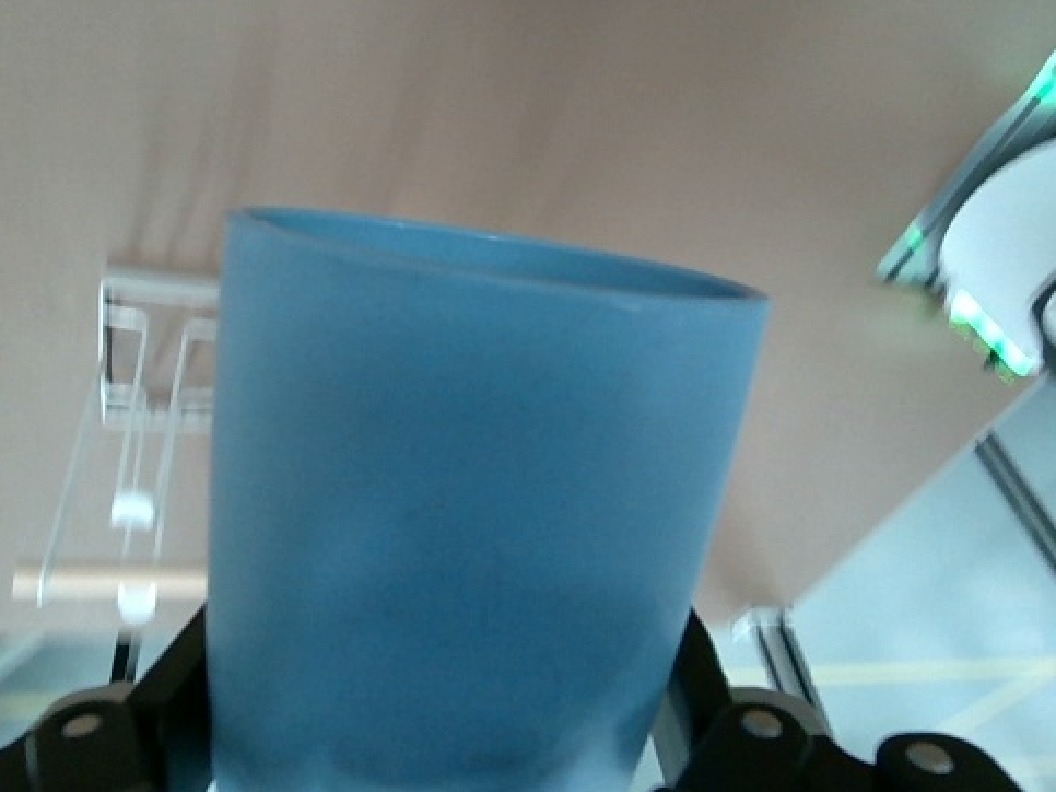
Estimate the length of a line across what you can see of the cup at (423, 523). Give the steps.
Physical size ≈ 6.5 cm
Edges: (210, 509), (710, 544)
Size in the image = sqrt((710 - 210)^2 + (544 - 509)^2) = 501 px
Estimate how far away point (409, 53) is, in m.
0.45
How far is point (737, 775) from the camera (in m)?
0.10
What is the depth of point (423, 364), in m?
0.09
